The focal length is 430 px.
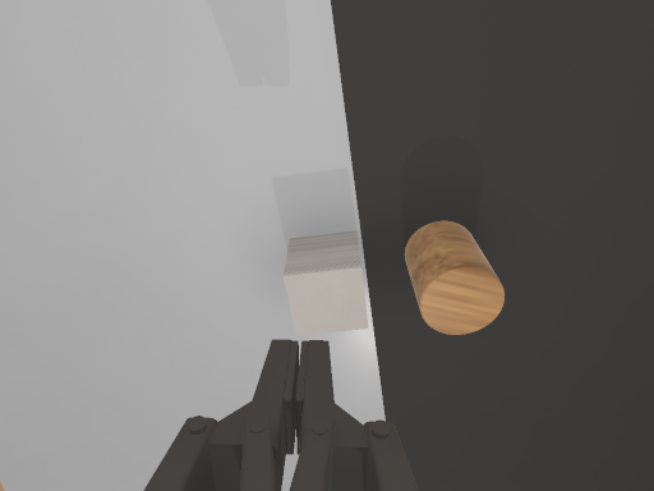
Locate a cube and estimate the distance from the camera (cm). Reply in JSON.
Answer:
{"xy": [326, 283], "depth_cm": 19.1}

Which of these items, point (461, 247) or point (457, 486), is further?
point (457, 486)

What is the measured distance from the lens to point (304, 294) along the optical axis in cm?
19.4

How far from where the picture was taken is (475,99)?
184 mm

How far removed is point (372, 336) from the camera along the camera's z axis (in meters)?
0.252

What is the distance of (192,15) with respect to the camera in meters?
0.170

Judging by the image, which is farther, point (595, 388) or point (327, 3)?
point (595, 388)

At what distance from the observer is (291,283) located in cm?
19.1

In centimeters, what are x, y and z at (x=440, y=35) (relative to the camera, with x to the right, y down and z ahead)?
(4.6, -8.5, 17.2)

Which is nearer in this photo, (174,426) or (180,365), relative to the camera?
(180,365)

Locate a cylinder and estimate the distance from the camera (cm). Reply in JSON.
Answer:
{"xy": [452, 279], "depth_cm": 17.7}

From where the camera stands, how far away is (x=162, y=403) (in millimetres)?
281

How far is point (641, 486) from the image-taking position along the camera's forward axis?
32.2 centimetres

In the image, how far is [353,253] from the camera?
0.648 feet

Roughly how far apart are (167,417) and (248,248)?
14.8 cm

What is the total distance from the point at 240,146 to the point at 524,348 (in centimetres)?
20.0

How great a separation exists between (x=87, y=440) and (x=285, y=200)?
0.775ft

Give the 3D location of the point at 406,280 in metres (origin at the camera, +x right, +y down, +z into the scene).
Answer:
(0.043, 0.019, 0.231)

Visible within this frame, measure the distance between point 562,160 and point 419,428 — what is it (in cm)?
19.5
